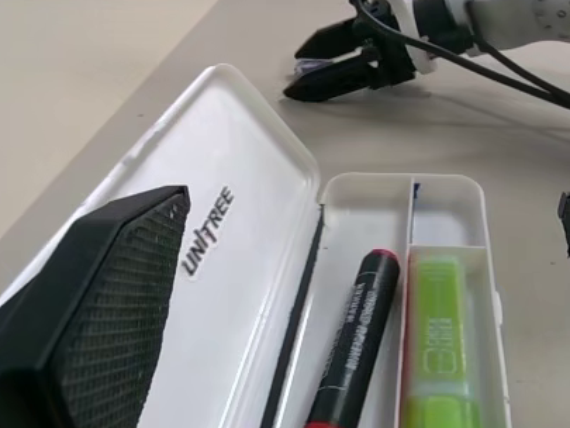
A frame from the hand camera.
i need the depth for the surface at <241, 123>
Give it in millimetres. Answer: 299 mm
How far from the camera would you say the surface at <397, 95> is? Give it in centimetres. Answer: 41.0 cm
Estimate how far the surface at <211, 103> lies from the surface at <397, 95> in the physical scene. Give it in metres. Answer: 0.179 m
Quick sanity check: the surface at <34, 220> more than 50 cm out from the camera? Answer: no
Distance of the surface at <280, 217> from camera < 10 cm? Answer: no
